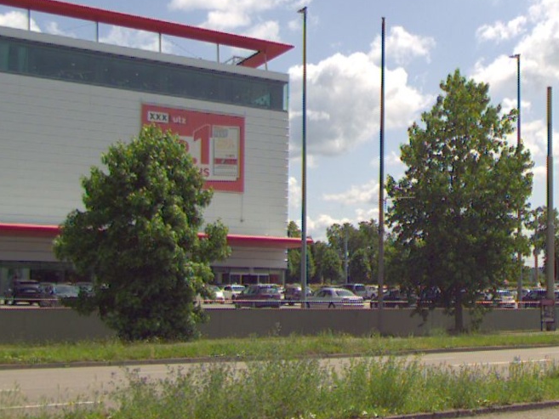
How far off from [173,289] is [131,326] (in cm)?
182

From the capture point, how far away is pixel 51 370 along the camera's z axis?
1695cm

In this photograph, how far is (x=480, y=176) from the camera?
31.9 m

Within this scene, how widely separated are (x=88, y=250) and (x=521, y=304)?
24.2m

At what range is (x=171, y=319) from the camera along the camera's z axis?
2708 cm

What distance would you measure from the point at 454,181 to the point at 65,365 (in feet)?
65.8

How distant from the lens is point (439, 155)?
3224 centimetres

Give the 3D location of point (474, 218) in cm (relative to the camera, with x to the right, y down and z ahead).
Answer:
(746, 34, 3143)

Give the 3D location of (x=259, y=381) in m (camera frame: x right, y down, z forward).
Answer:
(-0.19, 1.60, 8.13)

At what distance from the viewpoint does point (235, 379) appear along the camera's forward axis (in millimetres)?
7901

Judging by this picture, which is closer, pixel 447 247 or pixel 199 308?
pixel 199 308

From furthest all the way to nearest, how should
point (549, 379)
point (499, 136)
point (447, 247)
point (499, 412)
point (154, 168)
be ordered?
point (499, 136), point (447, 247), point (154, 168), point (549, 379), point (499, 412)

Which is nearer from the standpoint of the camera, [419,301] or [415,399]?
[415,399]

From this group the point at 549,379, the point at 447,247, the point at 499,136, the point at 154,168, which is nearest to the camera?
the point at 549,379

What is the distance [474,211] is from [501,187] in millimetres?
2269

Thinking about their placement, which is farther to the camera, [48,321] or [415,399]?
[48,321]

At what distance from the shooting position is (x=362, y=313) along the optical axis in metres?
37.7

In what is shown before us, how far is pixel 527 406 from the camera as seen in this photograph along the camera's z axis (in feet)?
29.5

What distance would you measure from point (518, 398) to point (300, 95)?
29369mm

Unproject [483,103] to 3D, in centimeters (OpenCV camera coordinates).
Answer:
(810, -405, 3270)

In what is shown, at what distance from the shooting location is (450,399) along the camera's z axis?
8951 millimetres

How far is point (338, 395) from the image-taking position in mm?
8703

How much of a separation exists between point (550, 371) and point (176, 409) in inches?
231
